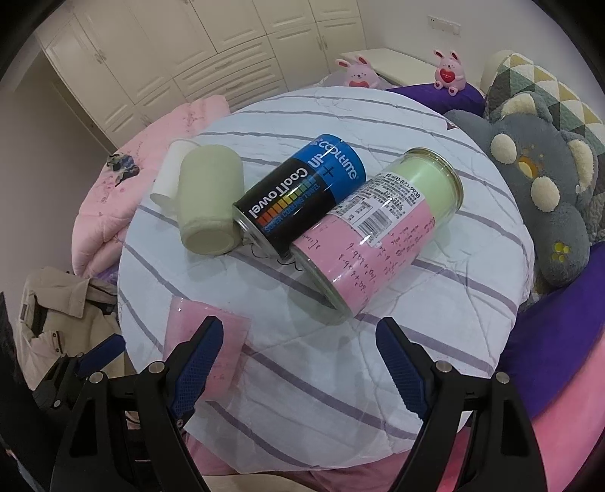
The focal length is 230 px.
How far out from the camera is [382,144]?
0.814 ft

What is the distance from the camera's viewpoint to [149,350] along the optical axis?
20.1 cm

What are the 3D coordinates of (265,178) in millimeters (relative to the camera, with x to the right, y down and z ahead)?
(-28, -67, 185)

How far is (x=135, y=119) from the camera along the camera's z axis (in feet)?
4.426

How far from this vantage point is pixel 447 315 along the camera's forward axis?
0.147 m

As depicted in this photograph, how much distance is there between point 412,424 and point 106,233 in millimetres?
1076

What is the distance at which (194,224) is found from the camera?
0.189m

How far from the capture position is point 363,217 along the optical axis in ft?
0.443

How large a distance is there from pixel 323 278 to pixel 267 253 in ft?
0.219

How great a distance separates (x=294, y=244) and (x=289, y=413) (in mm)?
120

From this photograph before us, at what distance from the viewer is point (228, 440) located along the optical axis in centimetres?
14.0

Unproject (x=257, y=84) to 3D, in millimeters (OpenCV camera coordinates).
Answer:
(-332, -1421, 1486)

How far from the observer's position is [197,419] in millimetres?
155

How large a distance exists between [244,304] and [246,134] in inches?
11.14

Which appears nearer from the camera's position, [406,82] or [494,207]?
[494,207]

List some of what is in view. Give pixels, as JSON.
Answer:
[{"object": "grey plush", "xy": [537, 189]}]

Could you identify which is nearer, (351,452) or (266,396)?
(351,452)

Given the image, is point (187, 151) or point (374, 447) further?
point (187, 151)
